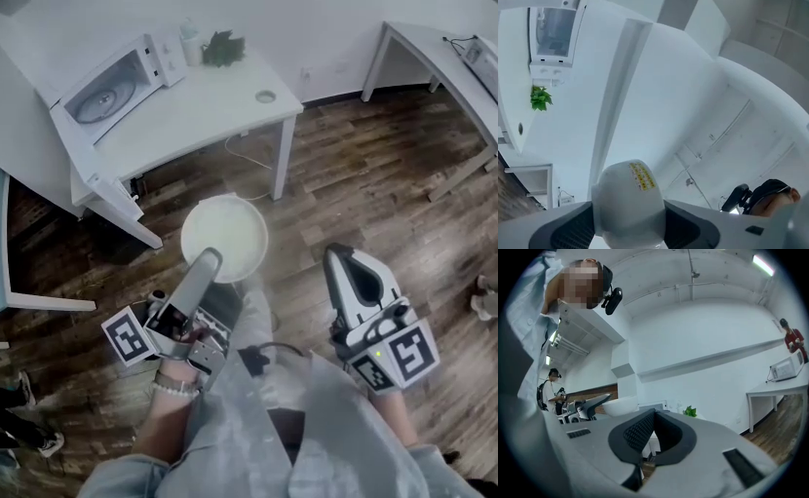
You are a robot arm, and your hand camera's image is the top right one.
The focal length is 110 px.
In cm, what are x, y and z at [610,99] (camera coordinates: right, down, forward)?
(-41.6, -26.0, 105.0)

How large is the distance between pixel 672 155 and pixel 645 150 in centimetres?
93.4

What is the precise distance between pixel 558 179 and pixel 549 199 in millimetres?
611

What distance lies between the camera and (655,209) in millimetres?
64

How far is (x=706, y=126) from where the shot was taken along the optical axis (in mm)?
1965

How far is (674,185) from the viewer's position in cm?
221.1

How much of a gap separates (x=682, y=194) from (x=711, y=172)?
778 millimetres

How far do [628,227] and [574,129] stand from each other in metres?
1.249

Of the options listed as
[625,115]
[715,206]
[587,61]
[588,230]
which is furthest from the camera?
[715,206]

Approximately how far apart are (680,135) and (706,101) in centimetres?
68.5

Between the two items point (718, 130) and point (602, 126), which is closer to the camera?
point (602, 126)

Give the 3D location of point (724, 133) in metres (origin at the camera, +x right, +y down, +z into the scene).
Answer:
(1.165, 0.117, 1.722)

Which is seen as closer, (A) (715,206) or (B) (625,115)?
(B) (625,115)

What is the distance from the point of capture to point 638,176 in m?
0.076

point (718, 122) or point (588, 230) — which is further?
point (718, 122)

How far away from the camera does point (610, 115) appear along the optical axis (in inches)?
45.44

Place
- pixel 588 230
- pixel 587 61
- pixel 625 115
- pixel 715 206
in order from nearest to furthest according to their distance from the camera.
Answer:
pixel 588 230
pixel 587 61
pixel 625 115
pixel 715 206

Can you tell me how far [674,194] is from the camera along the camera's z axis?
2178 mm

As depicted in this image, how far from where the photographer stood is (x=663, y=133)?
1634mm

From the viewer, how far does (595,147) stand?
1306 millimetres

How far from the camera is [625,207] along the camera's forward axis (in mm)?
59

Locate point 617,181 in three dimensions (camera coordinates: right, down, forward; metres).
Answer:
(-0.025, 0.040, 0.068)

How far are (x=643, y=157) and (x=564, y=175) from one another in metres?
1.396
